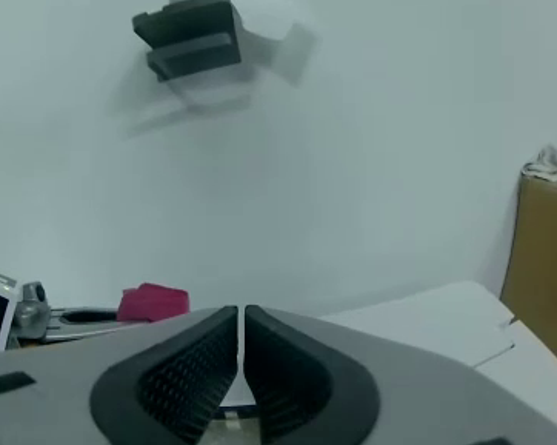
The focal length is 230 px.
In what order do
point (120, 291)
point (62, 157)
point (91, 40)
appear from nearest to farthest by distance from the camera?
1. point (91, 40)
2. point (62, 157)
3. point (120, 291)

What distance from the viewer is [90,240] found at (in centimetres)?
44.0

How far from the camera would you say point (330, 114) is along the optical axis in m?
0.409

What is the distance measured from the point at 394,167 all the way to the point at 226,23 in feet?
1.367

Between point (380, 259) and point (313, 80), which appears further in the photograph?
point (380, 259)

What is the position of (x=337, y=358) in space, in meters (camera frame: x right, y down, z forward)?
(0.020, 0.044, 0.071)

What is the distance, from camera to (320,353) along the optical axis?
0.240ft

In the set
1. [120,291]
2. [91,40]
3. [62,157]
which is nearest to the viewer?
[91,40]

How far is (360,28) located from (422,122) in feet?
0.742

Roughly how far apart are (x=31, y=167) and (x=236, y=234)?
21.02 inches

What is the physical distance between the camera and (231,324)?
0.100m

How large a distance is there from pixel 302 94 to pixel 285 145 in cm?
10.0

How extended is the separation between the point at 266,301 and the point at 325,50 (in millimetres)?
536

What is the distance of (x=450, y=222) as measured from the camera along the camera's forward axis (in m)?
0.512

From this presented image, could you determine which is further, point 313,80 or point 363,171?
point 363,171

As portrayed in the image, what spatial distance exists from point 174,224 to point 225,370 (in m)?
0.401

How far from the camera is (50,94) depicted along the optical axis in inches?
12.64

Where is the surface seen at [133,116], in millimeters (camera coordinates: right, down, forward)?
(-279, -204, 368)

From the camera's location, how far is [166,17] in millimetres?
248

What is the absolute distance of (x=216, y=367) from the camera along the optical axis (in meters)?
0.090

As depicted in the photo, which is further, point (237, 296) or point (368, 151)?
point (237, 296)

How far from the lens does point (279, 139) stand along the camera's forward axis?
0.415 metres

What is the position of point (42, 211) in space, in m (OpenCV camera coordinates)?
(-0.578, -0.012, 0.404)
